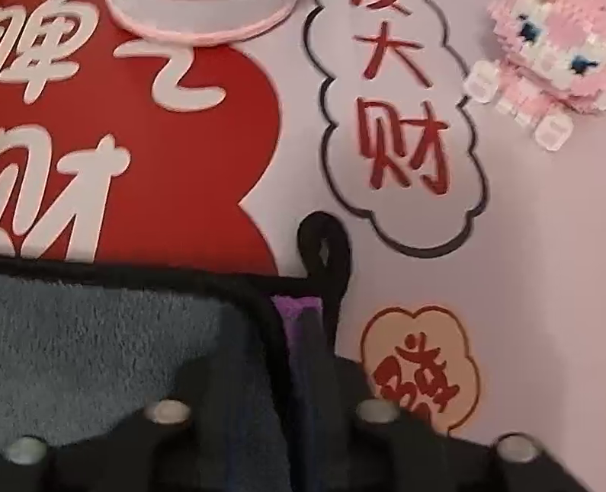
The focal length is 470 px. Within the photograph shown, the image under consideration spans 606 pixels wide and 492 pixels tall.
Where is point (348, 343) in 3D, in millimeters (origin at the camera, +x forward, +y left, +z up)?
(160, -16, -34)

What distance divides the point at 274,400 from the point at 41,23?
218mm

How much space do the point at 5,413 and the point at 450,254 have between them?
0.171 meters

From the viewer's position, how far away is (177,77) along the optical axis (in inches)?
7.68

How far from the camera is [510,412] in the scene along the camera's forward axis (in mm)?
157

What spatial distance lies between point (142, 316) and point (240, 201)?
6.0cm

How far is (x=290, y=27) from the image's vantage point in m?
0.219

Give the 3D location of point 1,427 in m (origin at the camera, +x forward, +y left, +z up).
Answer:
(0.118, 0.094, -0.061)

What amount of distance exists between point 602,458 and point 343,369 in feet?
0.492

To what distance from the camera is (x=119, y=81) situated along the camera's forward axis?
19.0 cm

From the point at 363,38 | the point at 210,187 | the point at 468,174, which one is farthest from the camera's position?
the point at 363,38

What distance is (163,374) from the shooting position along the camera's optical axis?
0.438 feet

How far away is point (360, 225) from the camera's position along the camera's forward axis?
179 mm

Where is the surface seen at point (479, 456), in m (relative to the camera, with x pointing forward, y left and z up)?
(0.070, -0.030, -0.036)

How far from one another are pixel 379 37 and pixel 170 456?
221 millimetres

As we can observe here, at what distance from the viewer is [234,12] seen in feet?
0.631

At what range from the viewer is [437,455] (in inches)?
2.64

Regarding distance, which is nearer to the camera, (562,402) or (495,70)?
(562,402)

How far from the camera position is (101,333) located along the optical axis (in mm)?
135

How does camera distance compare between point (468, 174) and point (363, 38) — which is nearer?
point (468, 174)

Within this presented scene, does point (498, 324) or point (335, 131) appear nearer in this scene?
point (498, 324)

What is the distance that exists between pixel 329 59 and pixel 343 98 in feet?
0.086

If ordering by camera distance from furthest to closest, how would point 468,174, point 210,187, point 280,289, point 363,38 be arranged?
point 363,38, point 468,174, point 210,187, point 280,289
